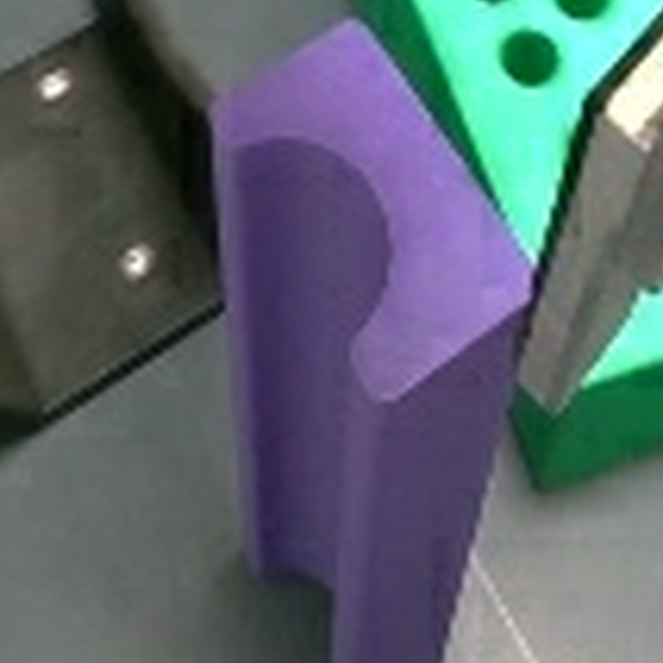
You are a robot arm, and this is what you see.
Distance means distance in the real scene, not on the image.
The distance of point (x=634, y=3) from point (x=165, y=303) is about 0.181m.
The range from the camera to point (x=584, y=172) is 0.114m.
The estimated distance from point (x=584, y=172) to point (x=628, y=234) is 0.007m.
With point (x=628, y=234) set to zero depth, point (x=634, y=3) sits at 0.234m.
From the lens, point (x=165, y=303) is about 0.339m away.
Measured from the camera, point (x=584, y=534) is 0.316m away.
